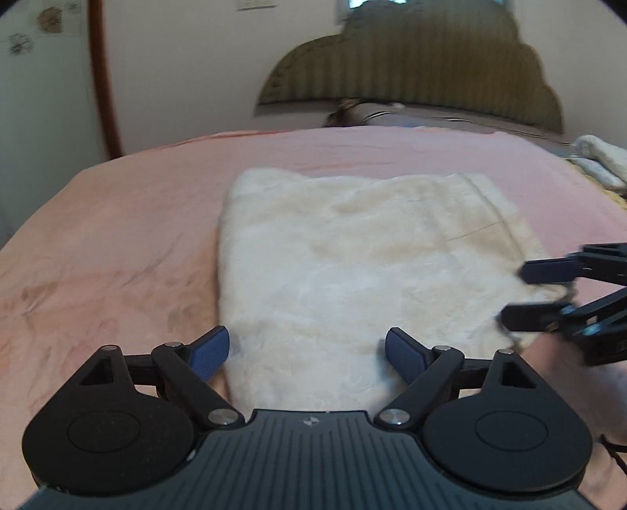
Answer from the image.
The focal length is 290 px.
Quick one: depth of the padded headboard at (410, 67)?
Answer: 113.7cm
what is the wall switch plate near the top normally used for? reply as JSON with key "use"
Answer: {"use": "turning lights or other electrics on and off"}
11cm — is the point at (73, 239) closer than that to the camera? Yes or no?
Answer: No
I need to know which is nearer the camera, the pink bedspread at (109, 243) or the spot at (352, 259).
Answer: The spot at (352, 259)
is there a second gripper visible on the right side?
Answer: Yes, partly in view.
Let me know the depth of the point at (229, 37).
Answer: 97.6cm
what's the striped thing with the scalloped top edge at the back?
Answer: It's a headboard.
